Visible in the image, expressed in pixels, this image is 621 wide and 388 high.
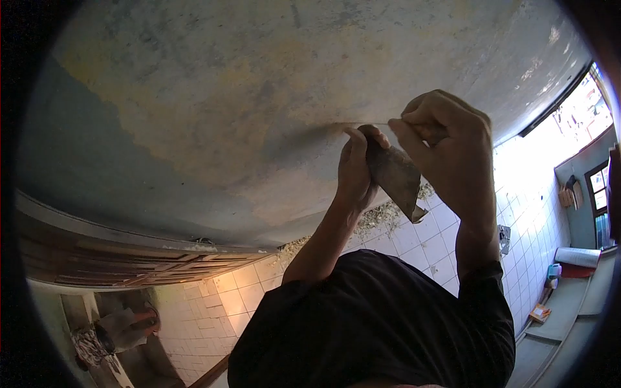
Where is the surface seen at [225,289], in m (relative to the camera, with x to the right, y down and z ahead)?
(-0.771, 0.794, 1.390)

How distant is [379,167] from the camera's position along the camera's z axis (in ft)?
0.892

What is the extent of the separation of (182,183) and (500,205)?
2415 millimetres

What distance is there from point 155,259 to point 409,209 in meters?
0.681

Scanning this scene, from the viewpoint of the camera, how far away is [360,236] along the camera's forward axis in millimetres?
1470

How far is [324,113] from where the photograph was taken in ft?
0.810

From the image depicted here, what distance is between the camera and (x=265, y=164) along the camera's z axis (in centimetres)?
31.3

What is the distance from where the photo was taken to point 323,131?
0.958 ft

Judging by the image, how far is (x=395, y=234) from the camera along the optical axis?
1.447 m

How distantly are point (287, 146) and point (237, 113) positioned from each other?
4.46 inches

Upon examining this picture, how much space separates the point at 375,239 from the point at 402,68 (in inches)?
55.04

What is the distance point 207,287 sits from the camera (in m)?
1.416

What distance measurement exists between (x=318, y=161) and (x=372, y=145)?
0.130 metres

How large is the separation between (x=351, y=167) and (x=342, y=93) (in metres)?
0.109

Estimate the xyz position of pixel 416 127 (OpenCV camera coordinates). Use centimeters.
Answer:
(9.5, -6.5, 16.9)

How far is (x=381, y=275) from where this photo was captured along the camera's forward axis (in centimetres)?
34.1

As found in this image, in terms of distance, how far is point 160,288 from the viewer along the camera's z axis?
4.617ft

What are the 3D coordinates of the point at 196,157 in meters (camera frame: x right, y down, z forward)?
(-0.156, -0.047, 0.218)
